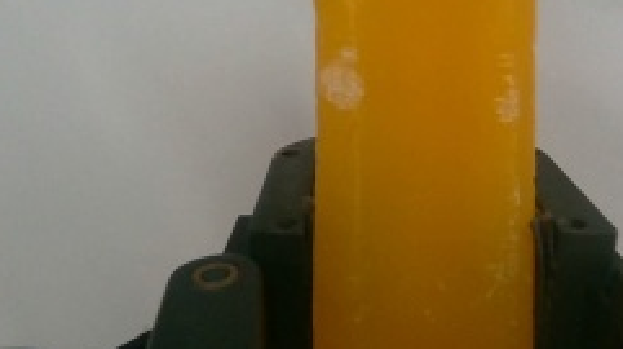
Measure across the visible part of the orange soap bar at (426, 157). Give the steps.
Real size ≈ 3.0 cm
Endpoints: (317, 157), (532, 158)
Size in pixels = sqrt((532 - 317)^2 + (158 - 157)^2) = 215 px
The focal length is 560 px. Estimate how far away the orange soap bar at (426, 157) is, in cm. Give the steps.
Depth = focal length * real size / size in pixels = 560 * 3.0 / 215 = 7.8 cm
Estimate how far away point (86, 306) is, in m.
0.185
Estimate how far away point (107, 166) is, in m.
0.195
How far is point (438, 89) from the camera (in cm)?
7.7
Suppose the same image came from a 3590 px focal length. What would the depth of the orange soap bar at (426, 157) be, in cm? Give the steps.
Depth = focal length * real size / size in pixels = 3590 * 3.0 / 215 = 50.1 cm
